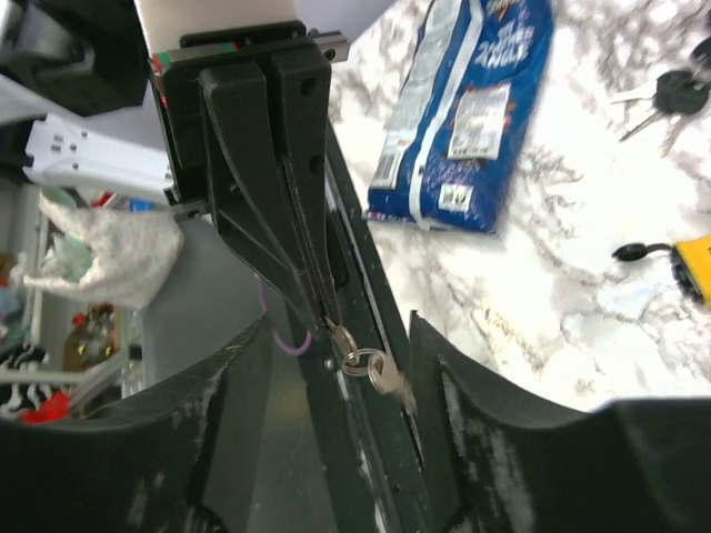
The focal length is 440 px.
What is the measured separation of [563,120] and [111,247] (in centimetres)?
67.8

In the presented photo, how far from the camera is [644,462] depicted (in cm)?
3.1

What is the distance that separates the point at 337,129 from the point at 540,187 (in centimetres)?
31.9

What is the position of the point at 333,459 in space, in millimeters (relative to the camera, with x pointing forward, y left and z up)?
(500, 28, -219)

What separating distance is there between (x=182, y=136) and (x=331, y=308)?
0.314 ft

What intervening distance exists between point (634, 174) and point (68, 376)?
7.210ft

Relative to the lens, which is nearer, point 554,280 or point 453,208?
point 554,280

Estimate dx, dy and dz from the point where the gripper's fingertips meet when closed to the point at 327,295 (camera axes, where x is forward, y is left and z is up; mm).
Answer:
(51, 8, 7)

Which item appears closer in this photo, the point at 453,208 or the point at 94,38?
the point at 94,38

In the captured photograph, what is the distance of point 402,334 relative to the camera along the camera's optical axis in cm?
48.8

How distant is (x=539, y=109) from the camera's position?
44.7 centimetres

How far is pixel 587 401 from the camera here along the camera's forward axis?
36.0 cm

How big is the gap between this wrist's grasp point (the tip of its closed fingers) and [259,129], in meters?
0.080

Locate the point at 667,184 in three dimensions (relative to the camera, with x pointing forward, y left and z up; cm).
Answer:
(36.0, -25.8, 7.0)

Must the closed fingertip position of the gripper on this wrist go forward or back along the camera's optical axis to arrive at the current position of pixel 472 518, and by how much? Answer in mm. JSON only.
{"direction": "back", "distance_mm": 79}

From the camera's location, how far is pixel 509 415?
67 millimetres

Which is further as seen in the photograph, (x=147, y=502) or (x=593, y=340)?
(x=593, y=340)

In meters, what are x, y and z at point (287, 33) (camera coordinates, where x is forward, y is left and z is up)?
(0.170, 0.028, 0.092)

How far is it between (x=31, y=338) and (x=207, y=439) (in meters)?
2.213

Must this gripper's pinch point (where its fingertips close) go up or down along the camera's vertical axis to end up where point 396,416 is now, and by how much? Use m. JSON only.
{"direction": "down", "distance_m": 0.139}

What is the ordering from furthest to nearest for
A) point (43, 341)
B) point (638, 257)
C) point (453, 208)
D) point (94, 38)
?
point (43, 341)
point (453, 208)
point (638, 257)
point (94, 38)

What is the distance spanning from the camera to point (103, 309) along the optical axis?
2.016m

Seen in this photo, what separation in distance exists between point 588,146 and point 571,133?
0.072 ft

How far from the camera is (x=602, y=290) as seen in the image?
372 mm

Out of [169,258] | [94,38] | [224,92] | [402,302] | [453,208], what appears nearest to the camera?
[224,92]

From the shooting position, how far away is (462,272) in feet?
1.503

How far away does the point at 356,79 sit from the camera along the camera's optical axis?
24.93 inches
